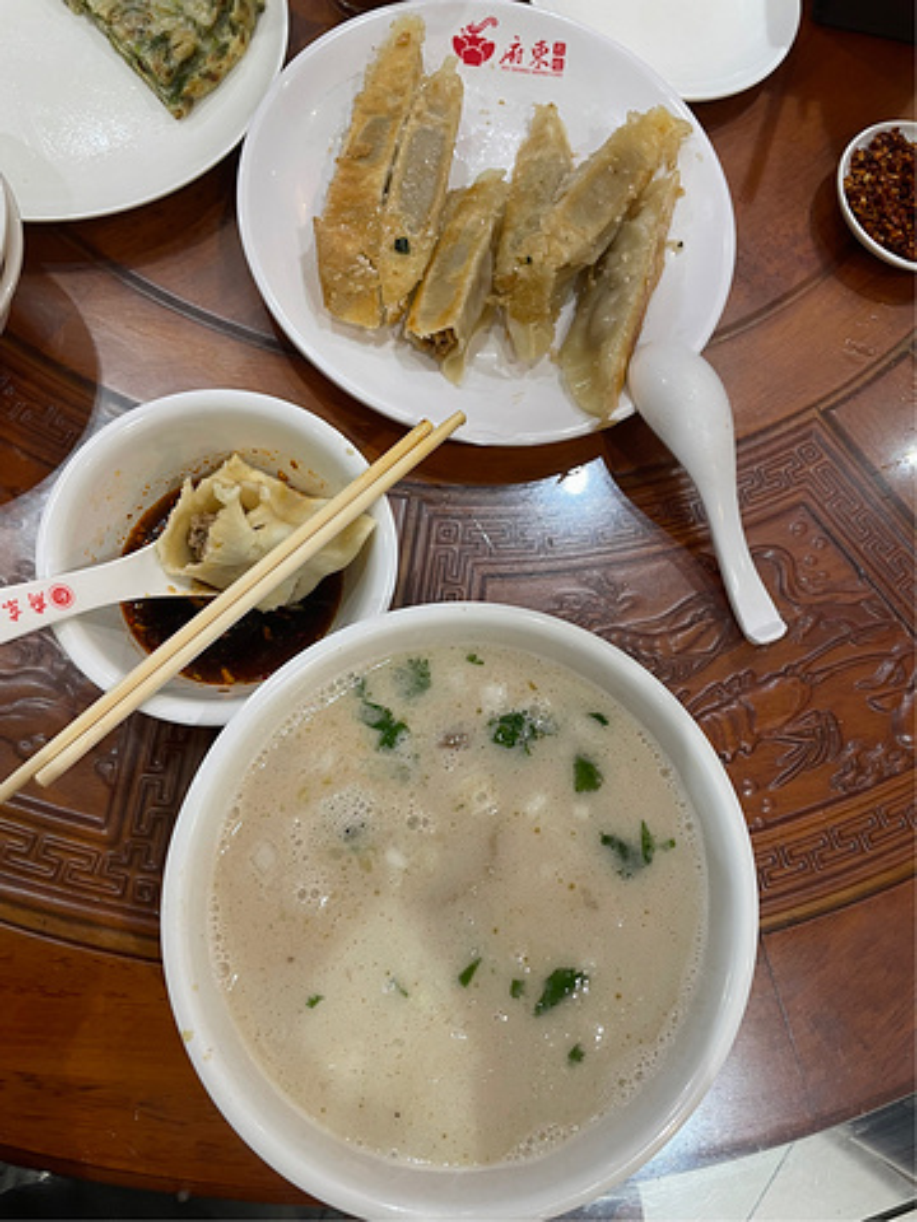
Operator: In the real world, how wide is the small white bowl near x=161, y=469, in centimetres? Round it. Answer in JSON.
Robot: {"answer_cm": 13}
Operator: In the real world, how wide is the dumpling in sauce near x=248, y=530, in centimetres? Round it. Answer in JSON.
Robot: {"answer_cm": 5}
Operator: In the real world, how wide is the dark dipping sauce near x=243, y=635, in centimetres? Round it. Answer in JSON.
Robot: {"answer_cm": 8}
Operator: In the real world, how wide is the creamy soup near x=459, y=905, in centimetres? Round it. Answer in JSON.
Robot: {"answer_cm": 17}
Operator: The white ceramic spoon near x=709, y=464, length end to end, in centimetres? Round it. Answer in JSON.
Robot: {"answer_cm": 12}
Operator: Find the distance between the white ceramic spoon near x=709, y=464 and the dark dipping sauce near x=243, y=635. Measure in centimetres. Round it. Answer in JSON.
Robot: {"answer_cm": 19}
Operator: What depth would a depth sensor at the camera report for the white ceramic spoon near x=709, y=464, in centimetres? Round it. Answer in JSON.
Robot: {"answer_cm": 59}
